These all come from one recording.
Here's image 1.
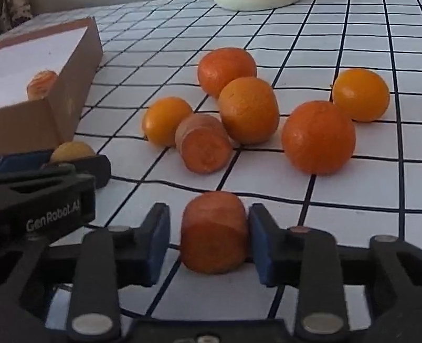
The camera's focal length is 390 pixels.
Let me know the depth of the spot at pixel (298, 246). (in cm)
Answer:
10.0
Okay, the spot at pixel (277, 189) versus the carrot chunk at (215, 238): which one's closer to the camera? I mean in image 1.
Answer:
carrot chunk at (215, 238)
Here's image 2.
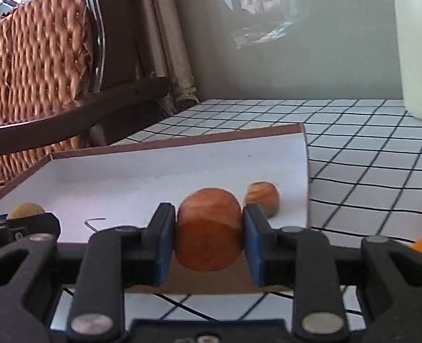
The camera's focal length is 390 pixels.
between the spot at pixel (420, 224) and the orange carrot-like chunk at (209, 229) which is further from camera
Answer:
spot at pixel (420, 224)
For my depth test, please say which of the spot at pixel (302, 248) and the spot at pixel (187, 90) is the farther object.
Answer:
spot at pixel (187, 90)
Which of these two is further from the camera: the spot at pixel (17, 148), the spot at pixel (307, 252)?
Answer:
spot at pixel (17, 148)
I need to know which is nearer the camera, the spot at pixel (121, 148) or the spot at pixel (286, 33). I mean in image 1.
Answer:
spot at pixel (121, 148)
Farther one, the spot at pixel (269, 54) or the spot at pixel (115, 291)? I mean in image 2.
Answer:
spot at pixel (269, 54)
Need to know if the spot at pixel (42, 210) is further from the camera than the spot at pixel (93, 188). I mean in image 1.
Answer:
No
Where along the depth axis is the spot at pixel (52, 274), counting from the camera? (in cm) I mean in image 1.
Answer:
8.7
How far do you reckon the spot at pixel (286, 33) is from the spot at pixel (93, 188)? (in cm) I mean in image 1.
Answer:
30.0
